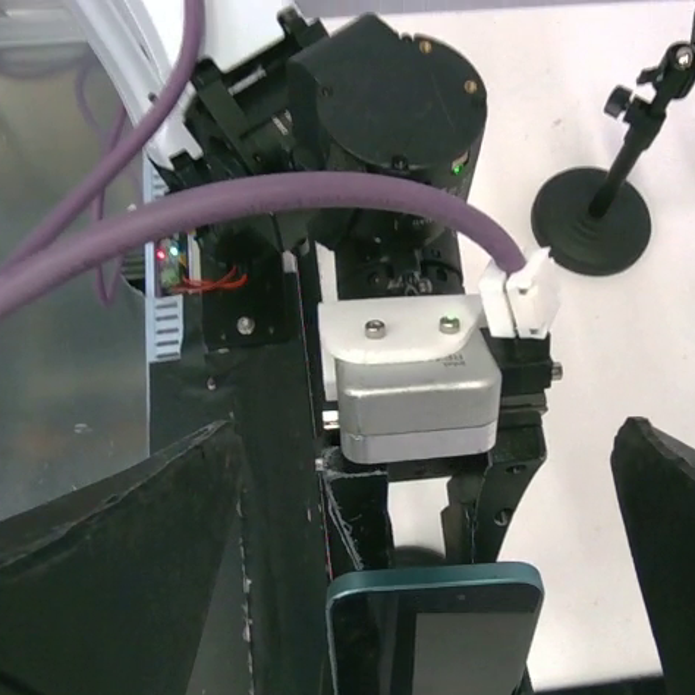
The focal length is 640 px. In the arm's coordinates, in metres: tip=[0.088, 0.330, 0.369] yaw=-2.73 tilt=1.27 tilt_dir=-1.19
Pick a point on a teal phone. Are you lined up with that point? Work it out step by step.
Teal phone: pixel (428, 623)
Going straight down, the gripper lands at: (424, 462)
Gap right in the picture ≈ 0.004 m
Gap up in the picture ≈ -0.043 m
Picture right, in the arm's axes = (cos(yaw), sin(yaw)) = (cos(-2.73), sin(-2.73)) = (-0.916, -0.400)
Picture up, in the arm's axes = (-sin(yaw), cos(yaw)) = (0.400, -0.916)
Move = gap right * picture right + gap up * picture up = 0.004 * (-0.916, -0.400) + (-0.043) * (0.400, -0.916) = (-0.021, 0.038) m
New position = tip + move = (0.088, 0.330) + (-0.021, 0.038) = (0.067, 0.368) m
Distance to move = sqrt((-0.021)^2 + 0.038^2) = 0.043 m
Lined up (within 0.02 m)? 0.043 >= 0.02, so no
